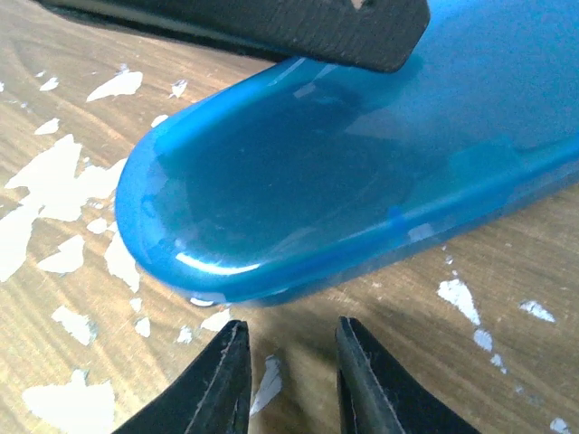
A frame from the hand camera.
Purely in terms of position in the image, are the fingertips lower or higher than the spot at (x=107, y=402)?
higher

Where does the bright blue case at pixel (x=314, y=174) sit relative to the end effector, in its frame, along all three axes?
0.2 inches to the right, 1.8 inches up, 0.2 inches forward

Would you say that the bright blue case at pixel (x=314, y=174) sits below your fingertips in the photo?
no

